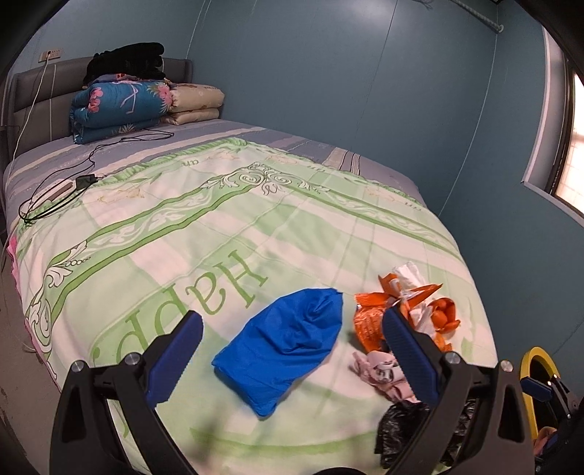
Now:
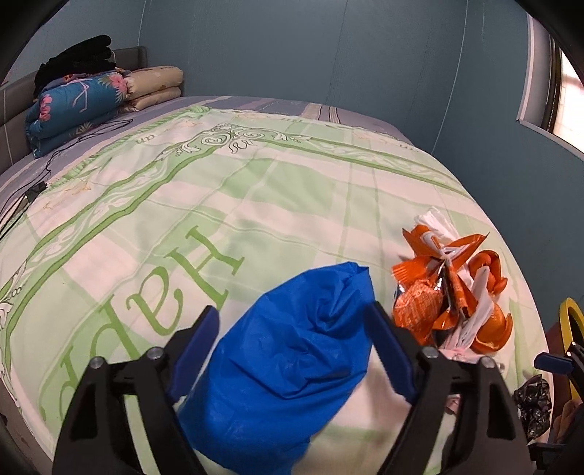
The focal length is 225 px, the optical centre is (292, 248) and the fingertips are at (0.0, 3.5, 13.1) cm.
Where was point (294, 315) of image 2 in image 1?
[295, 310]
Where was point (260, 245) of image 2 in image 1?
[278, 271]
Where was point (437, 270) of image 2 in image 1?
[393, 304]
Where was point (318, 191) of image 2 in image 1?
[325, 238]
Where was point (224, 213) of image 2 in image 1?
[256, 244]
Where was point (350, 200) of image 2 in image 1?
[349, 248]
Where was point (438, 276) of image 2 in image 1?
[390, 307]
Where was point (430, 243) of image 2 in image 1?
[394, 286]
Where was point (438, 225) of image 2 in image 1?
[410, 275]
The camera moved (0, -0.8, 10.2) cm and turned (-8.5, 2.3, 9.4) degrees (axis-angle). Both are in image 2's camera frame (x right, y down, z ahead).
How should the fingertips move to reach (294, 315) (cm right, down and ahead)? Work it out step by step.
In image 1: (295, 310)
Lens distortion: small
Corrected for the turn = (295, 310) rotated by (8.5, -2.3, -9.4) degrees = (293, 275)
Parallax in y = 275 - 315 = -40 px
Pixels from centre = 275 - 248 = 27 px
Depth = (focal length · move down - pixels from centre · move ahead) / parallax = (225 · (-0.8) - 27 · 10.2) / (-40) = (-180 - 275.4) / (-40) = -455.4 / (-40) = 11.4 cm
Right of the camera = (x - centre x) · depth / focal length = (294 - 292) · 11.4 / 225 = 0.1 cm
Down from the camera = (y - centre y) · depth / focal length = (315 - 248) · 11.4 / 225 = 3.4 cm
From the fingertips = (right, down, depth) - fingertips = (0.1, 3.4, 11.4) - (0.0, 3.5, 13.1) = (0.1, -0.1, -1.7) cm
Would closing now pinch that exact spot? yes
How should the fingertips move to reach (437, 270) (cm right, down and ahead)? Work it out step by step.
In image 1: (393, 304)
Lens distortion: too large to triangulate
Depth by eye ≈ 15.0 cm
Right of the camera ≈ 11.5 cm
Down from the camera ≈ 1.7 cm
From the fingertips = (right, down, depth) - fingertips = (11.5, 1.7, 15.0) - (0.0, 3.5, 13.1) = (11.5, -1.8, 1.9) cm
Would closing now pinch that exact spot? no
